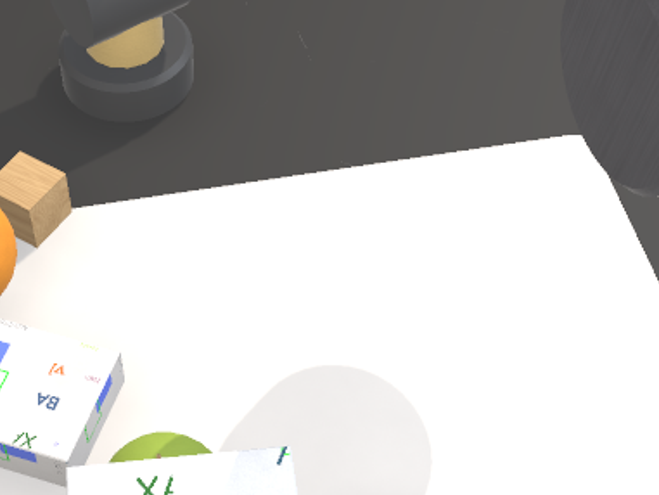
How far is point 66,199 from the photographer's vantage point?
830 mm

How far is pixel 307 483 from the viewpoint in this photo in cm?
72.4

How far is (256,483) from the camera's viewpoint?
531 millimetres

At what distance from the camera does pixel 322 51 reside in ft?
3.103

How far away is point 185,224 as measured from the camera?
33.05 inches

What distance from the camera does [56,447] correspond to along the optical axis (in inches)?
27.47

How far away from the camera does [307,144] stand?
88.8cm
